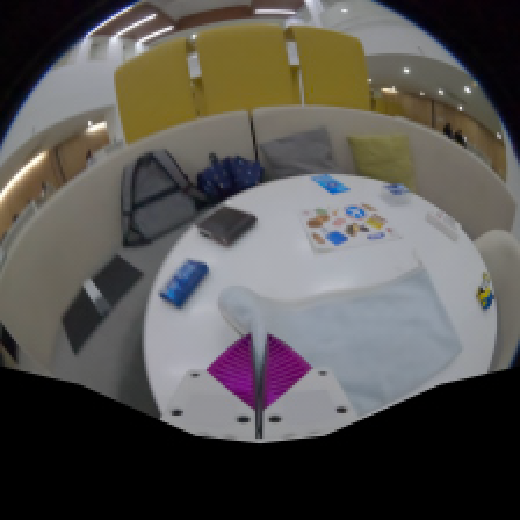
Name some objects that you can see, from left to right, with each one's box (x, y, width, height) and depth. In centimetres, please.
1. gray backpack: [121, 151, 86, 95]; 89.7 cm
2. blue packet: [160, 260, 49, 46]; 31.9 cm
3. black notebook: [197, 207, 61, 39]; 43.4 cm
4. gray pillow: [260, 128, 81, 51]; 99.0 cm
5. sticker sheet: [302, 202, 97, 49]; 41.8 cm
6. blue packet: [311, 174, 40, 21]; 55.3 cm
7. yellow pillow: [348, 135, 68, 58]; 89.5 cm
8. white box: [381, 183, 30, 21]; 44.3 cm

